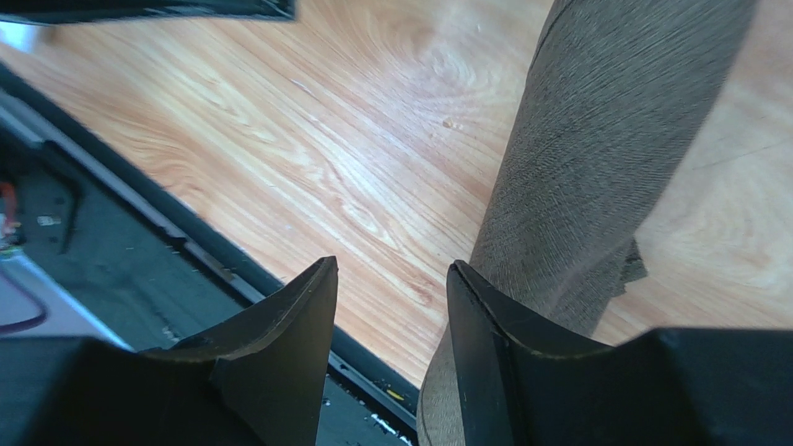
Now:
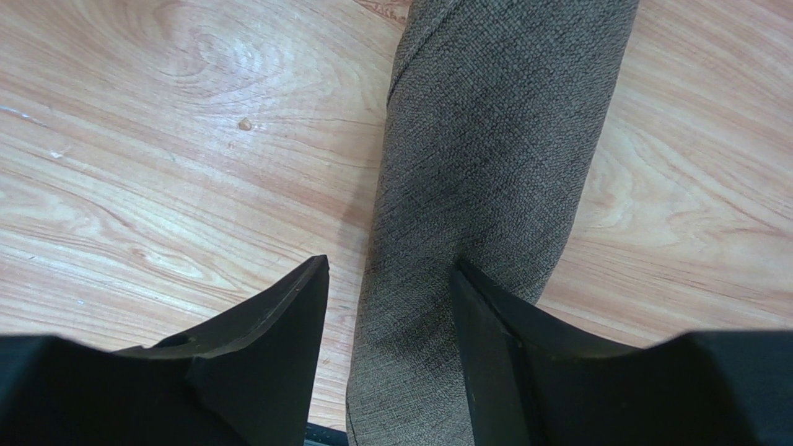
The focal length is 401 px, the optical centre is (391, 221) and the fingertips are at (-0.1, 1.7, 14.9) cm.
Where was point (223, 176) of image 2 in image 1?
[418, 157]
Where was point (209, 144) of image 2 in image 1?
[417, 132]
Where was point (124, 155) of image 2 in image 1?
[356, 128]
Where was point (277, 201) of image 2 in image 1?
[452, 186]
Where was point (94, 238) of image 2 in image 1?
[314, 182]
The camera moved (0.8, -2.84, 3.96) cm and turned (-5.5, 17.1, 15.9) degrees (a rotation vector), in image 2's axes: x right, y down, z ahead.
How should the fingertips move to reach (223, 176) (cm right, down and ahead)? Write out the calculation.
Same point in image 1: (418, 157)
Lens distortion: small
Corrected for the turn = (418, 157) rotated by (5.5, -17.1, -15.9) degrees = (272, 126)
Disparity in y = 126 - 176 = -50 px
Pixels from centre = 126 - 221 = -95 px
Depth = (focal length × move down - pixels from centre × move ahead) / disparity = (401 × (-2.84) - (-95) × 3.96) / (-50) = (-1138.84 - (-376.2)) / (-50) = -762.64 / (-50) = 15.3 cm
Right of the camera = (x - centre x) × depth / focal length = (223 - 391) × 15.3 / 401 = -6.4 cm
Down from the camera = (y - centre y) × depth / focal length = (176 - 221) × 15.3 / 401 = -1.7 cm
From the fingertips = (right, down, depth) - fingertips = (-6.4, -1.7, 15.3) - (-0.1, 1.7, 14.9) = (-6.3, -3.4, 0.4) cm
Would closing now pinch that exact spot? no
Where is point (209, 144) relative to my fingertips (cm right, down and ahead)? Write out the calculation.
Same point in image 1: (417, 132)
Lens distortion: small
Corrected for the turn = (417, 132) rotated by (5.5, -17.1, -15.9) degrees = (263, 100)
Disparity in x = 263 - 209 = 54 px
Pixels from centre = 263 - 391 = -128 px
Depth = (focal length × move right - pixels from centre × move ahead) / disparity = (401 × 0.8 - (-128) × 3.96) / 54 = (320.8 - (-506.88)) / 54 = 827.68 / 54 = 15.3 cm
Right of the camera = (x - centre x) × depth / focal length = (209 - 391) × 15.3 / 401 = -6.9 cm
Down from the camera = (y - centre y) × depth / focal length = (144 - 221) × 15.3 / 401 = -2.9 cm
From the fingertips = (right, down, depth) - fingertips = (-6.9, -2.9, 15.3) - (-0.1, 1.7, 14.9) = (-6.8, -4.6, 0.4) cm
Would closing now pinch that exact spot? no
